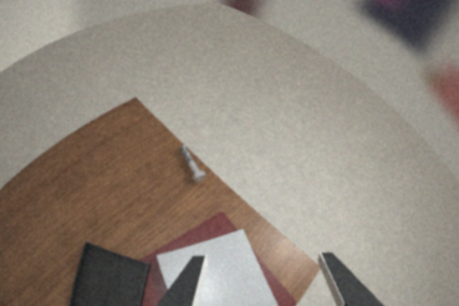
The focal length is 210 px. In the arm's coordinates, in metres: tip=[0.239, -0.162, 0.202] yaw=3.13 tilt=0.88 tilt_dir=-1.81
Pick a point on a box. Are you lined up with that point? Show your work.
Box: pixel (224, 284)
Where the gripper would land if lowered vertically: (213, 281)
Error right in the picture ≈ 0.019 m
Error up in the picture ≈ -0.003 m
Picture right, in the arm's axes = (cos(yaw), sin(yaw)) = (cos(3.13), sin(3.13)) = (-1.000, 0.012)
Picture up, in the arm's axes = (-sin(yaw), cos(yaw)) = (-0.012, -1.000)
Move = error right × picture right + error up × picture up = 0.019 × (-1.000, 0.012) + (-0.003) × (-0.012, -1.000) = (-0.019, 0.003) m
Target = tip + move = (0.239, -0.162) + (-0.019, 0.003) = (0.220, -0.159) m
Length of the move = √((-0.019)² + 0.003²) = 0.019 m
Lined up (within 0.02 m)? 0.019 < 0.02, so yes
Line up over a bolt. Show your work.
Bolt: pixel (198, 174)
Where the gripper would land if lowered vertically: (213, 281)
Error right in the picture ≈ -0.047 m
Error up in the picture ≈ 0.218 m
Picture right, in the arm's axes = (cos(yaw), sin(yaw)) = (cos(3.13), sin(3.13)) = (-1.000, 0.012)
Picture up, in the arm's axes = (-sin(yaw), cos(yaw)) = (-0.012, -1.000)
Move = error right × picture right + error up × picture up = -0.047 × (-1.000, 0.012) + 0.218 × (-0.012, -1.000) = (0.044, -0.219) m
Target = tip + move = (0.239, -0.162) + (0.044, -0.219) = (0.283, -0.381) m
Length of the move = √(0.044² + (-0.219)²) = 0.223 m
Already lined up (within 0.02 m)? 0.223 ≥ 0.02, so no
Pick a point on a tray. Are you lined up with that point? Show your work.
Tray: pixel (108, 290)
Where the gripper would land if lowered vertically: (213, 281)
Error right in the picture ≈ -0.199 m
Error up in the picture ≈ -0.046 m
Picture right, in the arm's axes = (cos(yaw), sin(yaw)) = (cos(3.13), sin(3.13)) = (-1.000, 0.012)
Picture up, in the arm's axes = (-sin(yaw), cos(yaw)) = (-0.012, -1.000)
Move = error right × picture right + error up × picture up = -0.199 × (-1.000, 0.012) + (-0.046) × (-0.012, -1.000) = (0.200, 0.044) m
Target = tip + move = (0.239, -0.162) + (0.200, 0.044) = (0.439, -0.118) m
Length of the move = √(0.200² + 0.044²) = 0.205 m
Lined up (within 0.02 m)? 0.205 ≥ 0.02, so no
